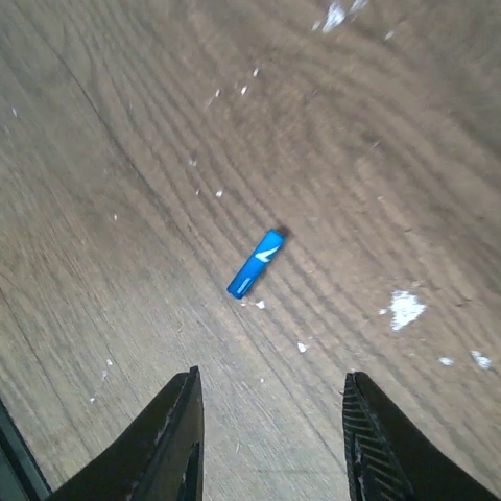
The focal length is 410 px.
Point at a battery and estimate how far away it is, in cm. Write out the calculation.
Pixel: (256, 263)
Edge pixels: (232, 296), (279, 232)
Apparent size = √((279 - 232)² + (296 - 232)²) = 79 px
Actual size ≈ 4.4 cm
Distance from the camera = focal length × actual size / apparent size = 410 × 4.4 / 79 = 22.8 cm
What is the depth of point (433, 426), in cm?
20.4
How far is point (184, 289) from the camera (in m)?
0.244
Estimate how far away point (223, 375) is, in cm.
23.6
